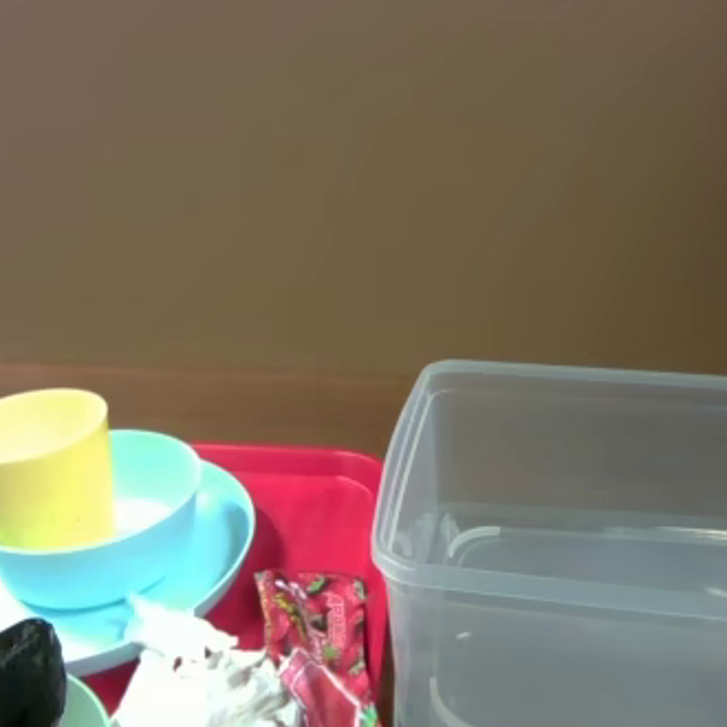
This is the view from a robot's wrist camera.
In end-effector terms, how much left/right and up/down until the tool tip points at the white napkin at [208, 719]? I need it in cm.
left by 7.6 and down by 15.4
How far must I push the gripper forward so the fingertips line up with the bowl at [87, 576]? I need it in cm. Number only.
19.2
Given the gripper's current pointing direction, how far ahead of the fingertips is the yellow cup? I need it in cm. Number only.
21.7
